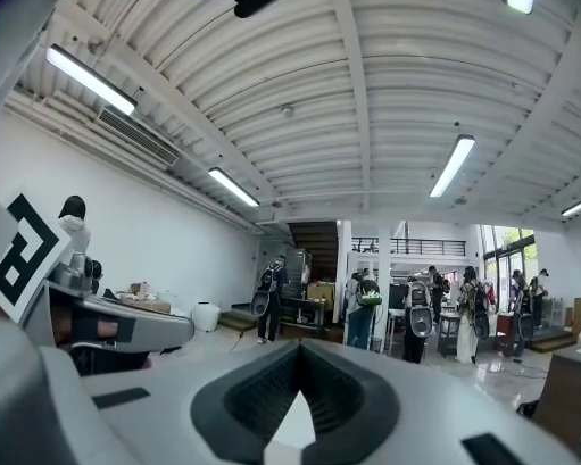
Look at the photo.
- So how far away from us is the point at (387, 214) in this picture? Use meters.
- 3.21 meters.
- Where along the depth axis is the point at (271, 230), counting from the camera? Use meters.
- 4.92 meters.
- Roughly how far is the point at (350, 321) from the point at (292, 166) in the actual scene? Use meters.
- 2.51 meters.
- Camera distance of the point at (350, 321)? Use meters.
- 2.22 meters.
